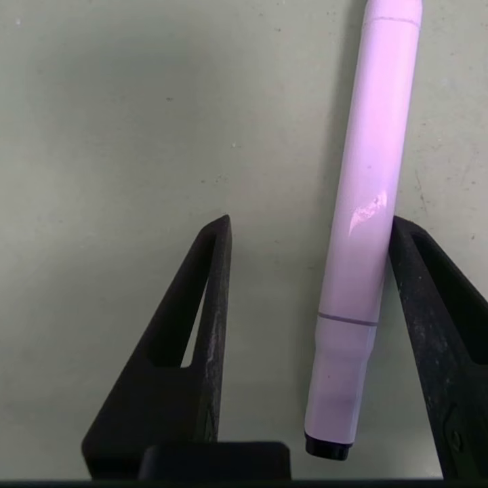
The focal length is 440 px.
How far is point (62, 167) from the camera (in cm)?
12.1
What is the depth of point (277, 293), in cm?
11.6
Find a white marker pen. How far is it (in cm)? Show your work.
Position in the image: (347, 319)
Endpoints: (333, 222), (390, 231)
Size in the image = √((390 − 333)² + (231 − 222)²) = 58 px
Physical size ≈ 1.5 cm
Depth = focal length × physical size ÷ size in the image = 440 × 1.5 ÷ 58 = 11.4 cm
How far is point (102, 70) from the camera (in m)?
0.12
